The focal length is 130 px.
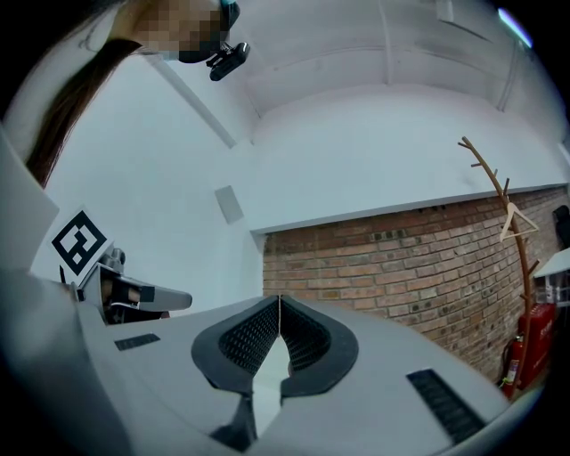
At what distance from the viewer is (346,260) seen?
2.281 ft

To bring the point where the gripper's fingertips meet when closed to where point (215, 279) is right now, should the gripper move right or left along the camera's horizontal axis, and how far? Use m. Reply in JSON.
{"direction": "left", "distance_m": 0.378}

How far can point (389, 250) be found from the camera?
0.618 metres

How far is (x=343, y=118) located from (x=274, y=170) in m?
0.791

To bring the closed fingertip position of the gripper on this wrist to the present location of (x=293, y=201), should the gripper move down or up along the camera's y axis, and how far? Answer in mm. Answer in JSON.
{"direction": "up", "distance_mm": 201}

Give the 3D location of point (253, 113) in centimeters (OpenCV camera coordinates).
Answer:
(-36.3, -133.0, 128.9)

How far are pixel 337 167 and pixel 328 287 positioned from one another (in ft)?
2.307

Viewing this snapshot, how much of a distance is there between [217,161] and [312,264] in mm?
933

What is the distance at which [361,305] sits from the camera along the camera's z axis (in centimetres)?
57.6

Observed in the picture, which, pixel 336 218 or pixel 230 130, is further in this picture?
pixel 230 130

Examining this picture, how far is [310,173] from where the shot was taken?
82.2 cm

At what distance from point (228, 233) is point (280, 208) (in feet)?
1.223

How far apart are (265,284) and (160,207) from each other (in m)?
0.721

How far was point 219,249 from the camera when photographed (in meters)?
0.755

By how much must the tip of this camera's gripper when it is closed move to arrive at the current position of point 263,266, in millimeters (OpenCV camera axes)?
(-134, 215, 767)

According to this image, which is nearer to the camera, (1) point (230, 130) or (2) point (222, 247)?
(2) point (222, 247)

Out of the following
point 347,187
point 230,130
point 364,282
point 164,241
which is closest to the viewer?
point 164,241

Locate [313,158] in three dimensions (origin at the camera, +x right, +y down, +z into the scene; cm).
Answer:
(19.8, -46.8, 86.3)

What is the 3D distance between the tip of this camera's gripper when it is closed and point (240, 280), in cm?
67.3

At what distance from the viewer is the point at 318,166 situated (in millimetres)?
822

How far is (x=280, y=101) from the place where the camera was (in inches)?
51.62

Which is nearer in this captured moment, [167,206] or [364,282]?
[167,206]

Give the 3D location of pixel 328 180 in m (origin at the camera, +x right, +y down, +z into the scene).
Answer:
(0.259, -0.274, 0.754)

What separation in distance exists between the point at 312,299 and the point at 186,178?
38.02 inches

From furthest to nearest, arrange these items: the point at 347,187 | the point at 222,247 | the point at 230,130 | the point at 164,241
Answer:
1. the point at 230,130
2. the point at 222,247
3. the point at 347,187
4. the point at 164,241

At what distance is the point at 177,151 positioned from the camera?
581 millimetres

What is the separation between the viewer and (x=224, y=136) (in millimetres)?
898
